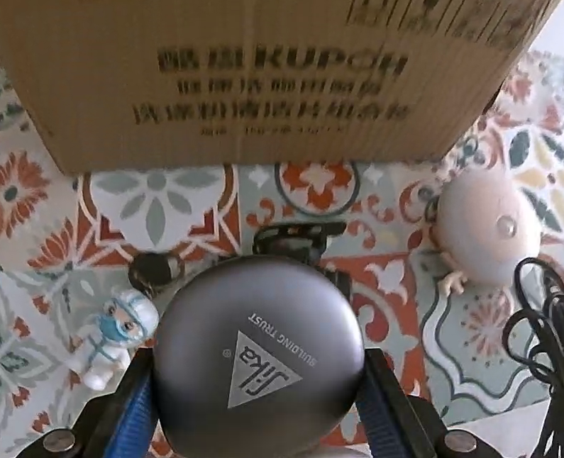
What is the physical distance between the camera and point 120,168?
0.226m

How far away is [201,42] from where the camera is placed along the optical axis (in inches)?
6.00

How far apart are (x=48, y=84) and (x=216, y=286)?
0.121 meters

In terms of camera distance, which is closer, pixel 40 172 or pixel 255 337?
pixel 255 337

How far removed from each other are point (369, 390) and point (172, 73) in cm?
13.8

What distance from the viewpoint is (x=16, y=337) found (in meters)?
0.196

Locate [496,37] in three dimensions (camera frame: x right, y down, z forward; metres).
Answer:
(0.094, -0.084, 0.161)

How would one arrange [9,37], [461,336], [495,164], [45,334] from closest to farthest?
[9,37], [45,334], [461,336], [495,164]

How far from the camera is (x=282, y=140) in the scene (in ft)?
0.740

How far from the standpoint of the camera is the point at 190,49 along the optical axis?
0.155 m

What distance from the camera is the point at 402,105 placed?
0.205 m

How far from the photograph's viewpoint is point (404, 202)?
10.05 inches

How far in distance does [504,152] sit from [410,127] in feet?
0.357

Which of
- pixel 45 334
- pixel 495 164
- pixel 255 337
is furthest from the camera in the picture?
pixel 495 164

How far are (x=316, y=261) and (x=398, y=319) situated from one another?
0.184 feet

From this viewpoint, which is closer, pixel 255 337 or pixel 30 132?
pixel 255 337

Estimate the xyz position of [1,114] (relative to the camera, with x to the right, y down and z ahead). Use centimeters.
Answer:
(-19.0, -8.1, 24.6)

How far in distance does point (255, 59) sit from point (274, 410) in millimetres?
131

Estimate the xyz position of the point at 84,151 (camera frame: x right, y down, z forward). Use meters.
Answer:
(-0.101, -0.041, 0.205)

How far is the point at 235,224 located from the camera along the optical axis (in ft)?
0.774

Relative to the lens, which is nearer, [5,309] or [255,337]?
[255,337]

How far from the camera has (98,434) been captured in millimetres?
76

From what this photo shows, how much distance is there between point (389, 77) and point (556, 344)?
132 mm
